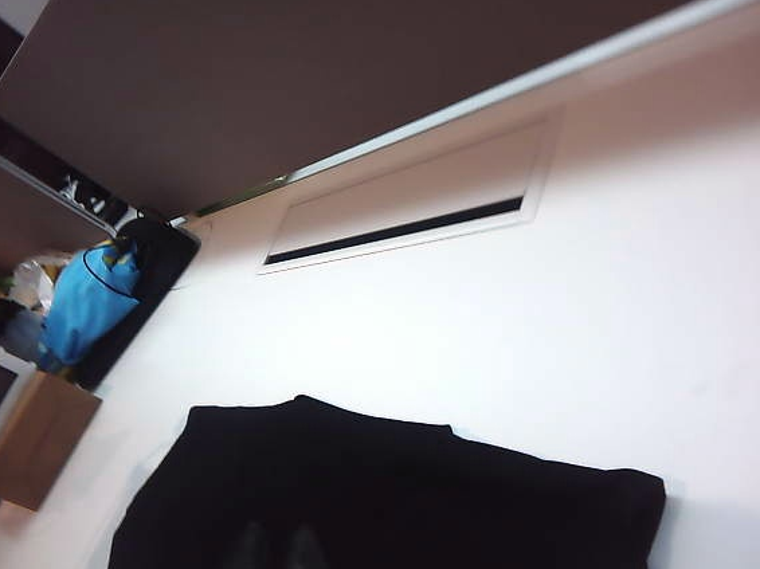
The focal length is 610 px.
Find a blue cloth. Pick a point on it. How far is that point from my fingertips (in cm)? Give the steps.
Where the fingertips would meet: at (280, 551), depth ≈ 9.6 cm
Blue cloth: at (93, 301), depth ≈ 94.6 cm
Ahead = object depth − fingertip depth = 94.6 − 9.6 = 85.0 cm
Right of the fingertips ≈ -36.9 cm
Down from the fingertips ≈ -5.6 cm
Total distance = √(ahead² + right² + down²) = √(85.0² + (-36.9)² + (-5.6)²) = 92.8 cm
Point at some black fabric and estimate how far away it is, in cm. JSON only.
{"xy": [447, 536], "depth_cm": 35.5}
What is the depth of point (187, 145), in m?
0.820
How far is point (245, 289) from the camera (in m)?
0.765
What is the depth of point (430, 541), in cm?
36.1
